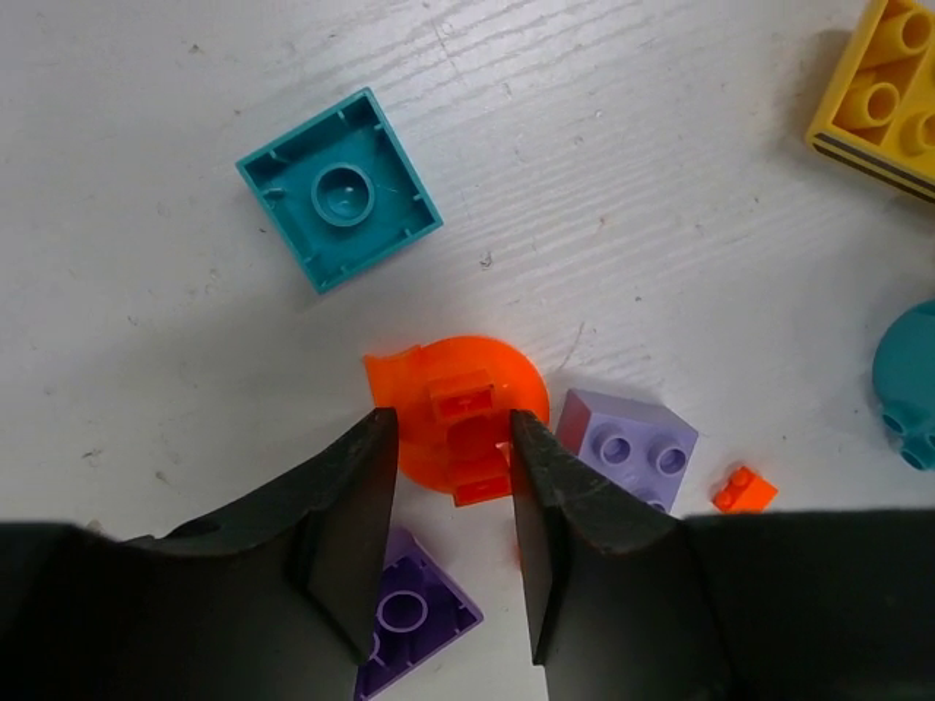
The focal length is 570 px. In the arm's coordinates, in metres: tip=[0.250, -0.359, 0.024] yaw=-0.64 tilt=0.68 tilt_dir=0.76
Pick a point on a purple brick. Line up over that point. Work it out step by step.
Purple brick: pixel (631, 441)
Spot straight below the gripper: (449, 420)
Gap right in the image ≈ 0.047 m
Gap up in the image ≈ -0.004 m
Image right, in the arm's axes = (cos(yaw), sin(yaw)) = (cos(-0.64), sin(-0.64)) = (0.802, -0.597)
Image up, in the arm's axes = (-sin(yaw), cos(yaw)) = (0.597, 0.802)
Move = gap right × image right + gap up × image up = 0.047 × (0.802, -0.597) + (-0.004) × (0.597, 0.802) = (0.035, -0.031) m
Target = tip + move = (0.250, -0.359) + (0.035, -0.031) = (0.285, -0.390) m
Length of the move = √(0.035² + (-0.031)²) = 0.047 m
Already lined up (within 0.02 m)? 0.047 ≥ 0.02, so no
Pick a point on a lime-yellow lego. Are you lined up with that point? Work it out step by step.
Lime-yellow lego: pixel (874, 120)
Spot straight below the gripper: (449, 420)
Gap right in the image ≈ 0.099 m
Gap up in the image ≈ 0.073 m
Image right, in the arm's axes = (cos(yaw), sin(yaw)) = (cos(-0.64), sin(-0.64)) = (0.802, -0.597)
Image up, in the arm's axes = (-sin(yaw), cos(yaw)) = (0.597, 0.802)
Move = gap right × image right + gap up × image up = 0.099 × (0.802, -0.597) + 0.073 × (0.597, 0.802) = (0.123, -0.001) m
Target = tip + move = (0.250, -0.359) + (0.123, -0.001) = (0.373, -0.360) m
Length of the move = √(0.123² + (-0.001)²) = 0.123 m
Lined up (within 0.02 m)? 0.123 ≥ 0.02, so no
